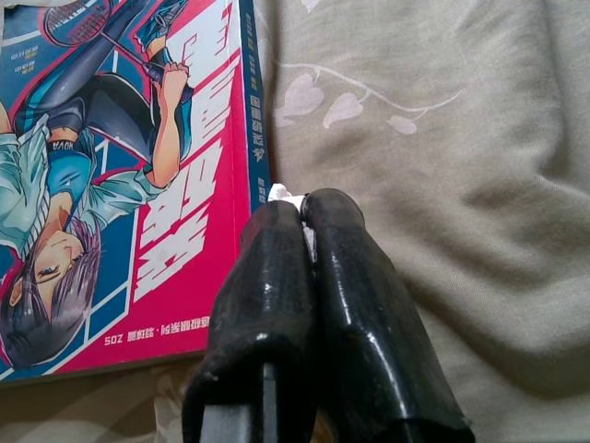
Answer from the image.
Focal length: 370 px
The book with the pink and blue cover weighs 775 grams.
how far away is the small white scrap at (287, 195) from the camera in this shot Looks like 4.8 inches.
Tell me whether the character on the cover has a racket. Yes, a racket is drawn on the cover with the character.
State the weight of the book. 775 grams
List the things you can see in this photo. A book with an illustrated cover, a patterned fabric, a small white scrap and two black gripper fingers are in view.
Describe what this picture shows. A gripper with two glossy black fingers reaches over a pale fabric with a leaf pattern, holding or touching something small and white next to a colourful comic-style book.
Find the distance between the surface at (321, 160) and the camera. It's about 5.1 inches away.
